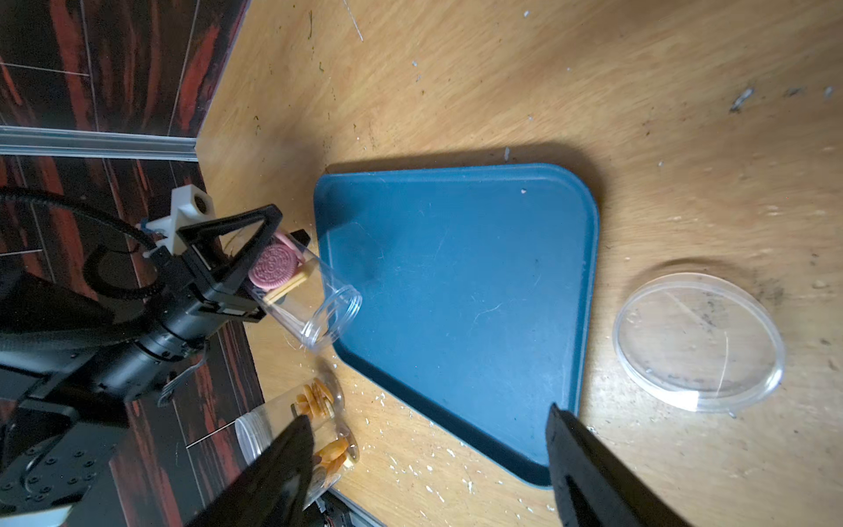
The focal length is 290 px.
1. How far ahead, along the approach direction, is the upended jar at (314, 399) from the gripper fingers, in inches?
9.0 in
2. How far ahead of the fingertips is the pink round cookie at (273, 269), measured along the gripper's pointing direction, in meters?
0.168 m
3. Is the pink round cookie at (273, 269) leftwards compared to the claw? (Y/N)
Y
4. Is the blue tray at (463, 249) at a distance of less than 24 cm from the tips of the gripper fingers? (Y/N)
Y
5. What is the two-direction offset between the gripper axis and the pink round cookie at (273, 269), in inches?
left by 5.5 in, down by 1.4 in
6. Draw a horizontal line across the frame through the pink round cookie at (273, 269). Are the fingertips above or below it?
below
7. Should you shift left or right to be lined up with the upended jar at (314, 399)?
left
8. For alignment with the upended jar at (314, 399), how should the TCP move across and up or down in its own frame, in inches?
left by 6.4 in, down by 10.4 in
